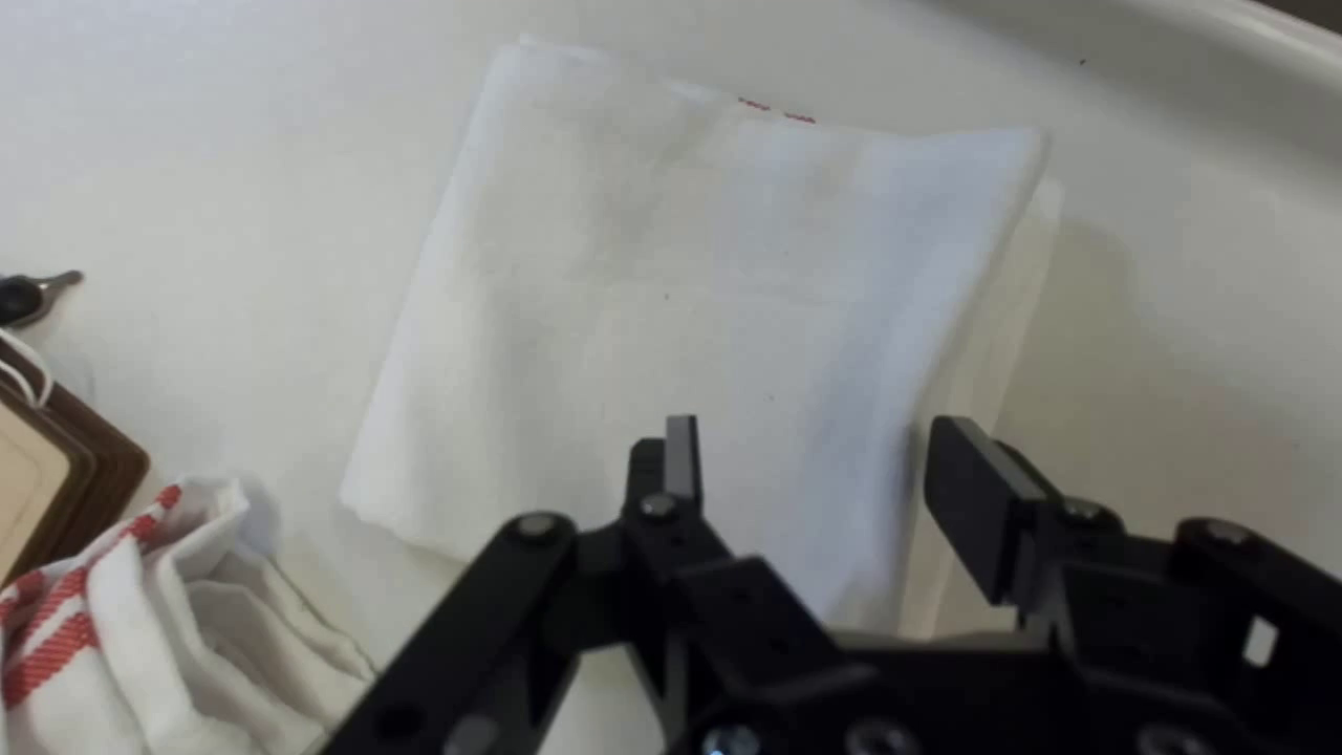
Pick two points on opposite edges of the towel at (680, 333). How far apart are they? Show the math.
True size: about 14.7 cm
Edges: (410, 284), (930, 380)
Size in the image = sqrt((930 - 410)^2 + (380 - 284)^2) = 529 px
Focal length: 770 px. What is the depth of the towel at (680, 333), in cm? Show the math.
Depth = focal length * true size / size in the image = 770 * 14.7 / 529 = 21.4 cm
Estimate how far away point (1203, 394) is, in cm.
20.7
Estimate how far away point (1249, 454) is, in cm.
20.4
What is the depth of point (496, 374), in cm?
21.9
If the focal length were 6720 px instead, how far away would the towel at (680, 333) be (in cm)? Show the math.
Depth = focal length * true size / size in the image = 6720 * 14.7 / 529 = 186.7 cm
